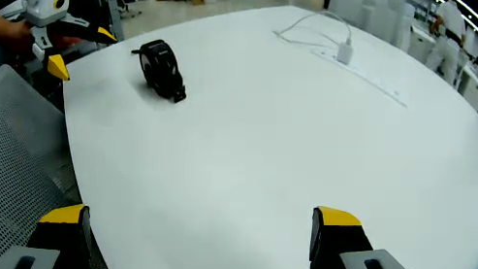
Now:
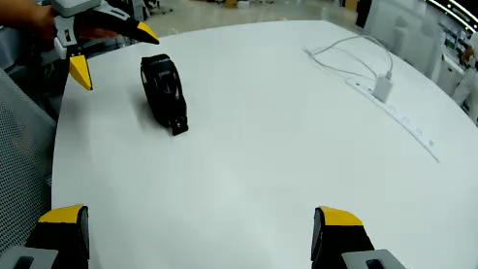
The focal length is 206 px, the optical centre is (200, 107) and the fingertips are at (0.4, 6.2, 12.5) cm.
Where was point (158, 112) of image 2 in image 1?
[159, 86]
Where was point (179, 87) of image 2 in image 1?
[175, 64]
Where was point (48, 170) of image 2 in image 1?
[61, 155]
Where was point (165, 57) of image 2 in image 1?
[160, 41]
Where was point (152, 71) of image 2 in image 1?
[152, 52]
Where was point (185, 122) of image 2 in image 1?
[183, 90]
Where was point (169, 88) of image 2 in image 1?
[168, 63]
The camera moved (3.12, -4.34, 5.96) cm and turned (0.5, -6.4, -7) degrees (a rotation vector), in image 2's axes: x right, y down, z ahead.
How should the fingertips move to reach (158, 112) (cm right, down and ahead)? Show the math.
In image 1: (159, 86)
Lens distortion: small
Corrected for the turn = (159, 86) rotated by (-0.5, 6.4, 7) degrees = (185, 85)
Parallax in x = 185 − 158 = 27 px
Pixels from centre = 185 − 200 = -15 px
Depth = (focal length × move right − pixels from centre × move ahead) / parallax = (206 × 3.12 − (-15) × 5.96) / 27 = (642.72 − (-89.4)) / 27 = 732.12 / 27 = 27.1 cm
Right of the camera ≈ -5.7 cm
Down from the camera ≈ 0.6 cm
Offset = (right, down, depth) − fingertips = (-5.7, 0.6, 27.1) − (0.4, 6.2, 12.5) = (-6.1, -5.6, 14.6) cm
Is that point where the fingertips would close? no
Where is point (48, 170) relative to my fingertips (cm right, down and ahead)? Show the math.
In image 1: (61, 155)
Lens distortion: too large to triangulate
Depth ≈ 24.4 cm
Right of the camera ≈ -23.5 cm
Down from the camera ≈ 9.7 cm
Offset = (right, down, depth) − fingertips = (-23.5, 9.7, 24.4) − (0.4, 6.2, 12.5) = (-23.9, 3.5, 11.9) cm
Is that point where the fingertips would close? no
